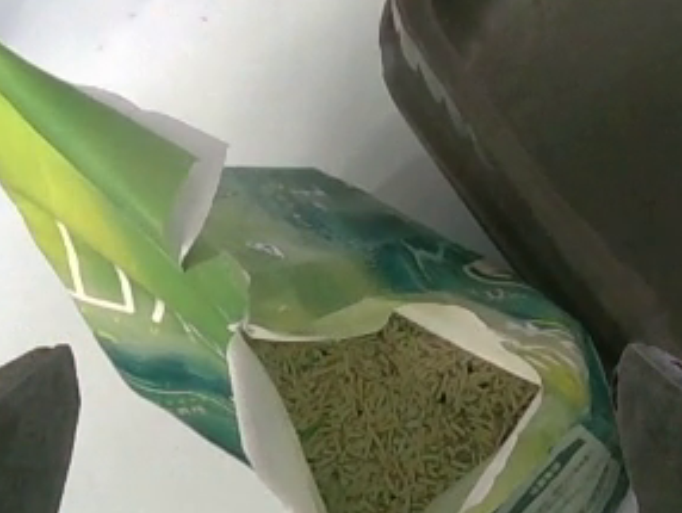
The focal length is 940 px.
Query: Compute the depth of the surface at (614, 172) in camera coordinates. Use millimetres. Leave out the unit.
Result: 432
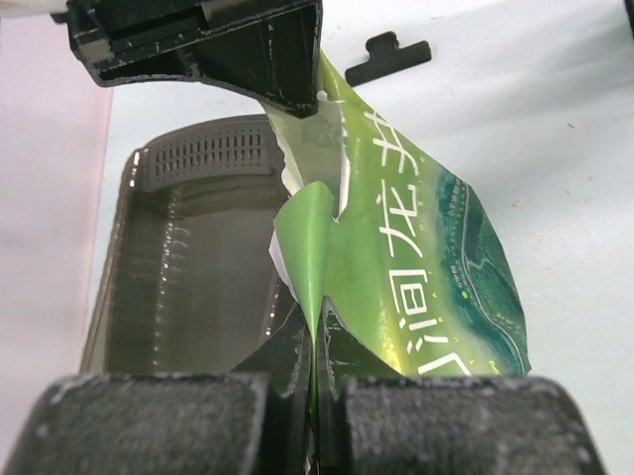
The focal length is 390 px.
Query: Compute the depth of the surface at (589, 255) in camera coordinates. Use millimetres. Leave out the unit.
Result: 342
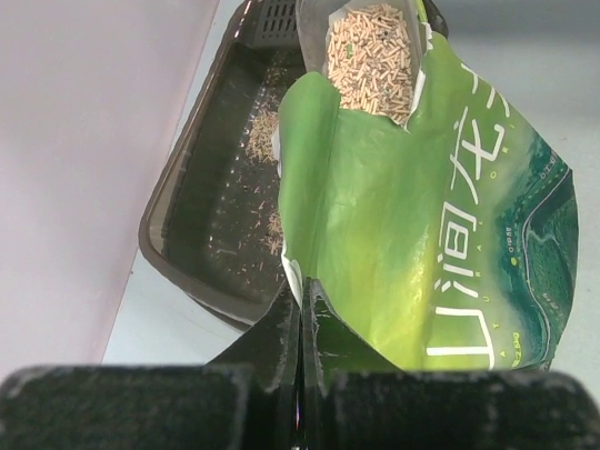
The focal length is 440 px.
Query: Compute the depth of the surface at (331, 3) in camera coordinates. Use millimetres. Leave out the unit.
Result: 218
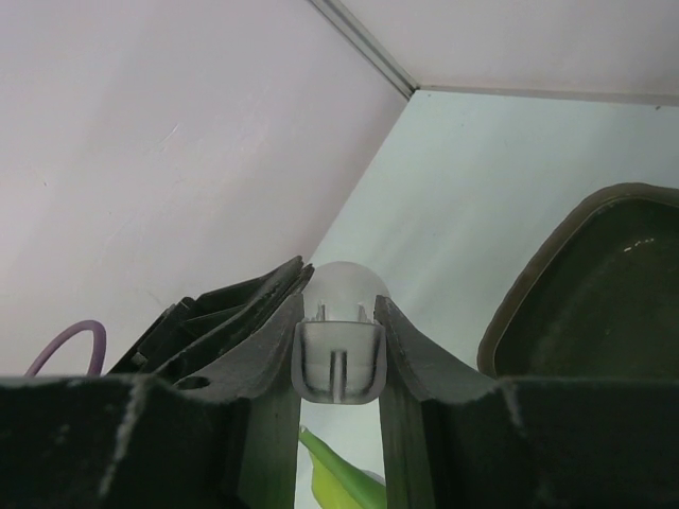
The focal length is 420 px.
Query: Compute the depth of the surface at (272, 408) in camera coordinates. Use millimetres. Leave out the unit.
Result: 72
